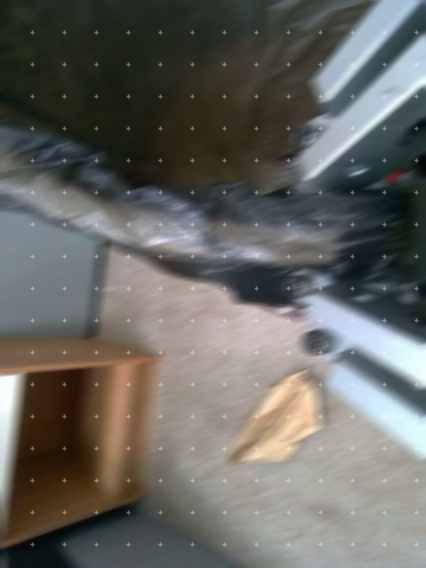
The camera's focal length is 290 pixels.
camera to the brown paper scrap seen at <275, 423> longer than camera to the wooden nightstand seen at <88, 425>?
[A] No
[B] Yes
A
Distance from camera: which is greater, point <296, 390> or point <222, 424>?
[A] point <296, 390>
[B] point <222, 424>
B
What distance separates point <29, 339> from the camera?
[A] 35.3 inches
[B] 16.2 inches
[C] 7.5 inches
A
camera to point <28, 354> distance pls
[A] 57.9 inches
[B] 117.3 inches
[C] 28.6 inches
C
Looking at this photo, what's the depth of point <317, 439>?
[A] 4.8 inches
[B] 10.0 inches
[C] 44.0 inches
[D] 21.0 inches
D
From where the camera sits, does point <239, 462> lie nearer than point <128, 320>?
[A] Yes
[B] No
A
